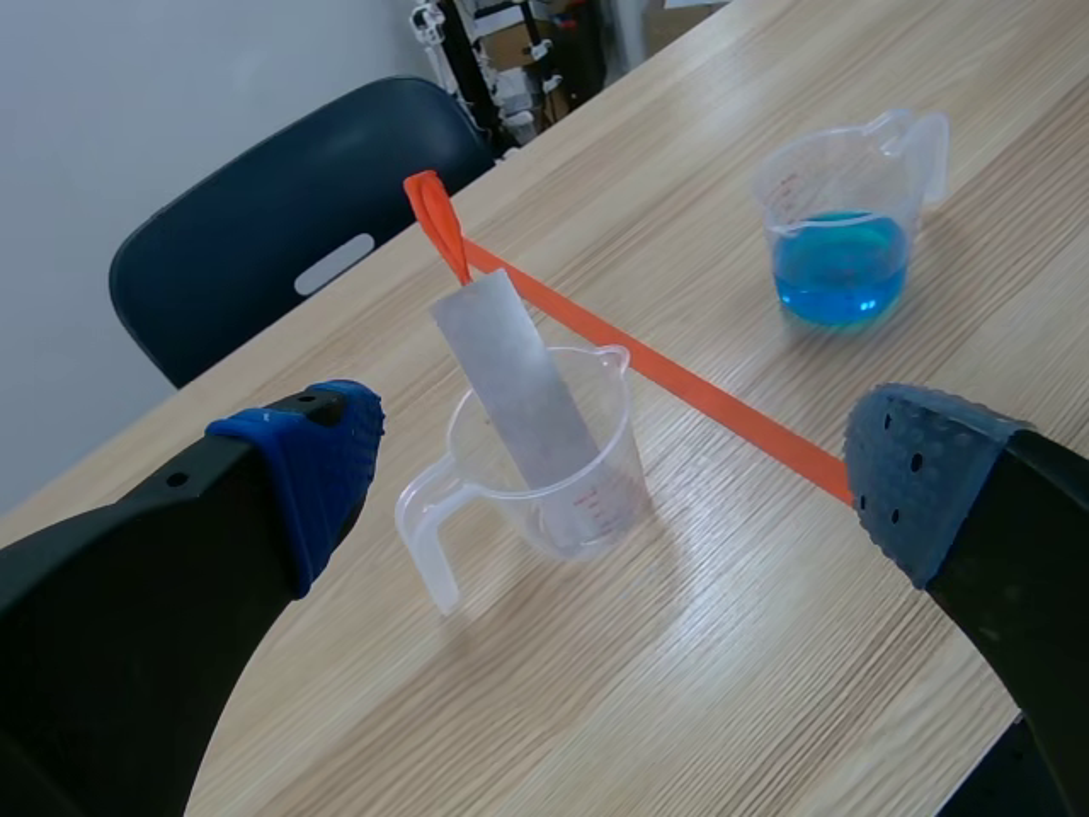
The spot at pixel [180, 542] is 264 millimeters above the table.
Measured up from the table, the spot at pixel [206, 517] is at 262 millimeters.
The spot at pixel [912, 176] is 69 millimeters above the table.
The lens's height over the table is 315 millimeters.
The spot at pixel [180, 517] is 266 millimeters above the table.
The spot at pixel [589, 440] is 49 millimeters above the table.
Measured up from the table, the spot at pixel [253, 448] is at 259 millimeters.
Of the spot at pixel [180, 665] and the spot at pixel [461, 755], the spot at pixel [180, 665] is higher.
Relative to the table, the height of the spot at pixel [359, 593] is 0 millimeters.
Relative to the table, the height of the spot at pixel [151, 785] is 250 millimeters.
